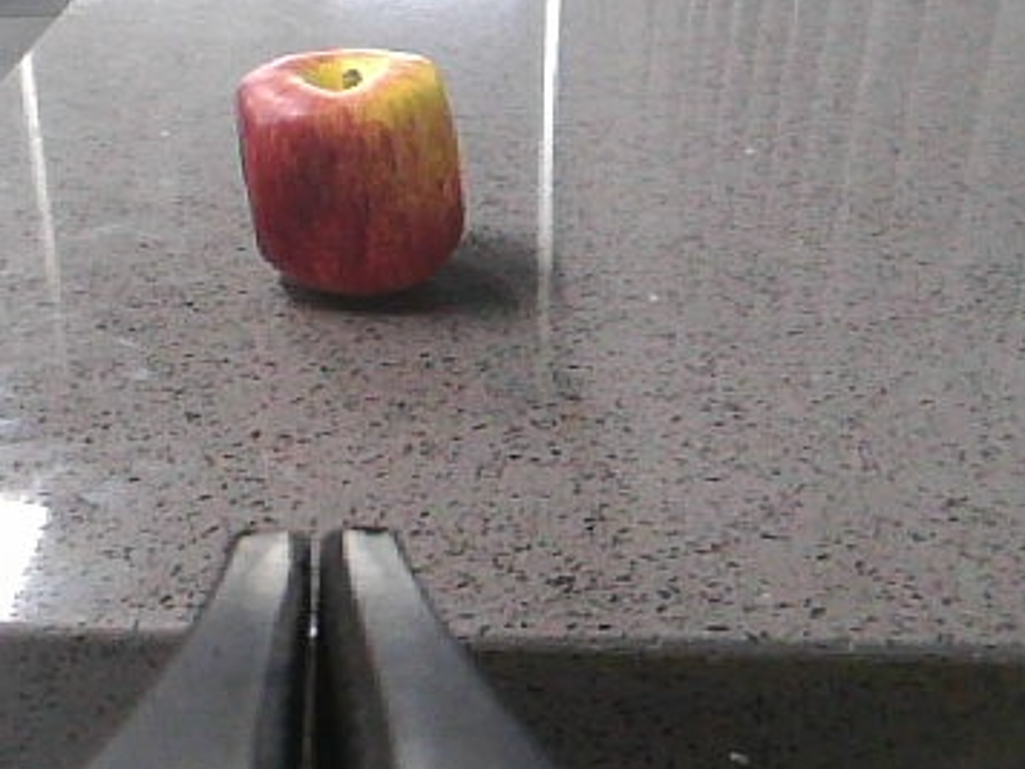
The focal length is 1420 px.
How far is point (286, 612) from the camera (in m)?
0.106
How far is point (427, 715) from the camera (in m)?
0.090
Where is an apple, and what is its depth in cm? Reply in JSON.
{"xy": [352, 174], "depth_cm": 38.8}
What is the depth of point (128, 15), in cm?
73.4
